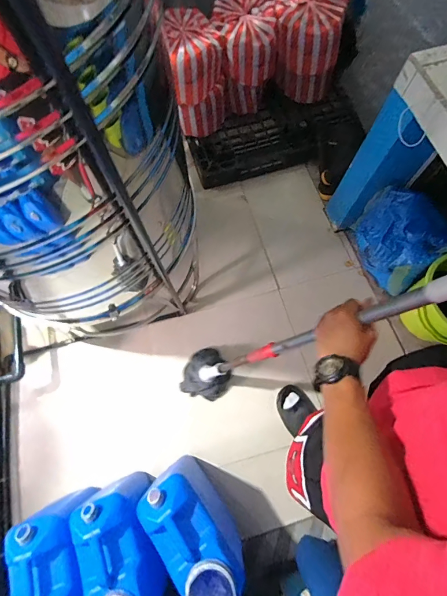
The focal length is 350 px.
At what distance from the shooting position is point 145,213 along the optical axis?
1.017 m

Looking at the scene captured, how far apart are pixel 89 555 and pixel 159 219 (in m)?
0.928

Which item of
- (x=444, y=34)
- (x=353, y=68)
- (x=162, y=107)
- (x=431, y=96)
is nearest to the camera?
(x=162, y=107)

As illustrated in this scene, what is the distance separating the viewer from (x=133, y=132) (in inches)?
28.80

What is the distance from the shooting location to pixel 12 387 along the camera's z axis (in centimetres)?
135.3

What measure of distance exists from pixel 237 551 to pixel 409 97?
1.334 m

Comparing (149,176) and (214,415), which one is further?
(214,415)

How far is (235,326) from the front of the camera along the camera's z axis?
5.069ft

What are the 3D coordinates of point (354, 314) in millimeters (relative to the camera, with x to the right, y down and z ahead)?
(206, 21, 571)

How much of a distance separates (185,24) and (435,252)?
1.310m

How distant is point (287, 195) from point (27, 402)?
4.784ft

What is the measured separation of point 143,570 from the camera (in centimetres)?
98.0

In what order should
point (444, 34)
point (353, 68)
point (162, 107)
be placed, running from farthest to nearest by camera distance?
point (353, 68)
point (444, 34)
point (162, 107)

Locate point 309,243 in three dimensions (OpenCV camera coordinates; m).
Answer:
(0.411, -0.281, 1.684)

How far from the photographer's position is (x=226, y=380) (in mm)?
1397

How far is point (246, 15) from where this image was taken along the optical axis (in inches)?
51.16

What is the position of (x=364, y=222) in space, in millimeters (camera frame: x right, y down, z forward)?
(547, -308, 1357)

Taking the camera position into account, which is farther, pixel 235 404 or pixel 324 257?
pixel 324 257

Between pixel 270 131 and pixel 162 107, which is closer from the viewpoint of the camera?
pixel 162 107

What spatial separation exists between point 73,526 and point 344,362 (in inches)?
34.79

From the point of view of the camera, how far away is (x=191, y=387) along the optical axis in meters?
1.353

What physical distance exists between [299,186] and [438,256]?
0.717 meters

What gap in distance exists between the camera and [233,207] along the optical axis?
5.499 feet
